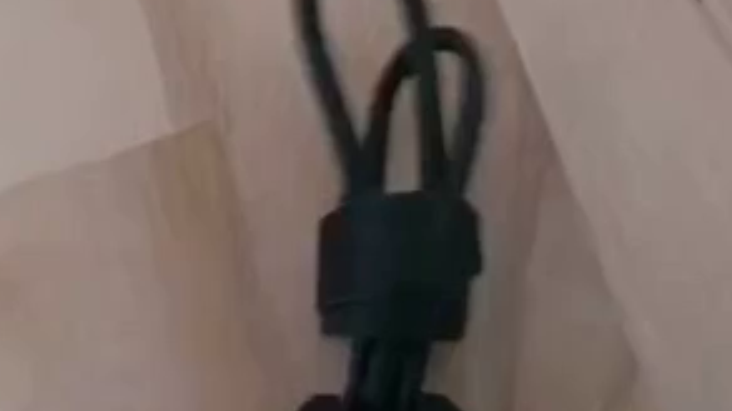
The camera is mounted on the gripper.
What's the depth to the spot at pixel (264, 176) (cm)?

That's 10.8 cm.

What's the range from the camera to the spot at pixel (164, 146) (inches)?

The depth is 4.3 in.

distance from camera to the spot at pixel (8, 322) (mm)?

105 mm from the camera.

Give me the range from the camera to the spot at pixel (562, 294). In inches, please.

I'd estimate 4.0 in.

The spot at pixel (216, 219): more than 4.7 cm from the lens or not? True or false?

True

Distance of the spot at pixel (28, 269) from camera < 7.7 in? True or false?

True

